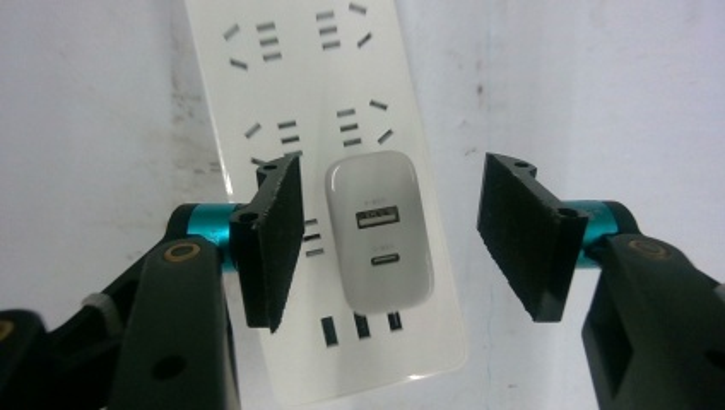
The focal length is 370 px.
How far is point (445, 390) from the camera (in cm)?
19.0
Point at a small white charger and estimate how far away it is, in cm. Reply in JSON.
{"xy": [380, 231], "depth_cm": 15.7}
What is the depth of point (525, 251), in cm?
8.9
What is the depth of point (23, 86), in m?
0.177
